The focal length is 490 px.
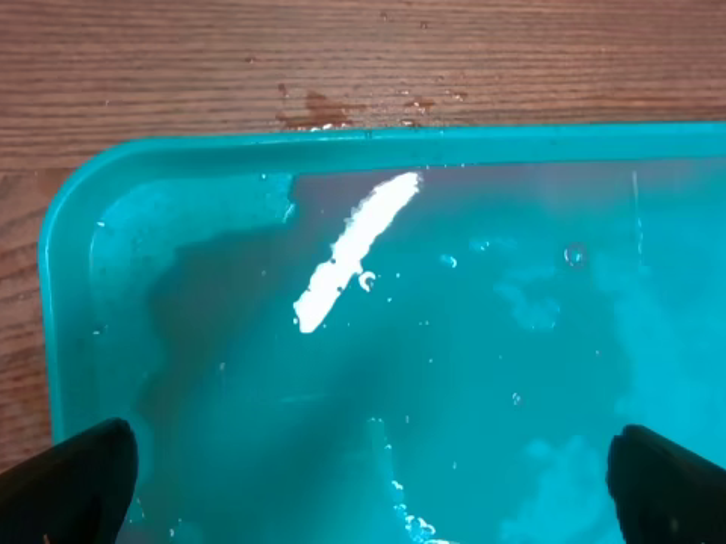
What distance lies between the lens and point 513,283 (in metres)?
0.246

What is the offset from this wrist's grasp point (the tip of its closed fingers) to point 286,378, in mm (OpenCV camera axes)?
(-36, 15, 130)

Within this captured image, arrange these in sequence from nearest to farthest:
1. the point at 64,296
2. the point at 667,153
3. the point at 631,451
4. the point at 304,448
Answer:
the point at 631,451 < the point at 64,296 < the point at 304,448 < the point at 667,153

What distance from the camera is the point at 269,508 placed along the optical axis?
22.3 cm

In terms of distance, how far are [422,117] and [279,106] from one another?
0.229 feet

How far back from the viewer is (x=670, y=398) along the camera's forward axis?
262 mm

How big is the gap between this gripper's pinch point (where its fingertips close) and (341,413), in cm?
13.9

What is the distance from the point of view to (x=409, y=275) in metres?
0.237

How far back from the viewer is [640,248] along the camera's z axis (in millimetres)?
260

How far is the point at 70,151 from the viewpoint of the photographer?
0.700ft

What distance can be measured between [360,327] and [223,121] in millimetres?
114

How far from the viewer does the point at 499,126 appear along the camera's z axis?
250mm

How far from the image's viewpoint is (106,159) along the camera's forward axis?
0.653ft

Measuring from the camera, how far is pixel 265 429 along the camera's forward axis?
0.223 m

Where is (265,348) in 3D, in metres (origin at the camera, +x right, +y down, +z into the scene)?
(-0.044, 0.035, 0.224)

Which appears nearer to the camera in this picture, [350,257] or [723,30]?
[350,257]

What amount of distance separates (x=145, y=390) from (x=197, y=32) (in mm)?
162

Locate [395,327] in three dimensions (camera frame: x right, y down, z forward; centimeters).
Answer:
(1.6, 2.6, 23.5)

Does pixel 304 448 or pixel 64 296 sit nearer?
pixel 64 296

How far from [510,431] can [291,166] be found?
168 millimetres

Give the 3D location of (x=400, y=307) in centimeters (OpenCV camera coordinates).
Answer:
(1.8, 1.7, 23.5)

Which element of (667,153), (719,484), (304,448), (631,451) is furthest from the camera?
(667,153)

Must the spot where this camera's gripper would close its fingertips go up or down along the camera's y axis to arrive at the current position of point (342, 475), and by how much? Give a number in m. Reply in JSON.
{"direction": "down", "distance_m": 0.061}

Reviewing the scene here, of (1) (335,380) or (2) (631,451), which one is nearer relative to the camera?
(2) (631,451)

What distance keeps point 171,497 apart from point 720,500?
0.211 m

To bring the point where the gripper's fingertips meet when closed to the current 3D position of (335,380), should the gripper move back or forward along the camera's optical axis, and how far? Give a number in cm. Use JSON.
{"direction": "forward", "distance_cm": 13.4}

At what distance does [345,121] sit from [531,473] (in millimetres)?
198
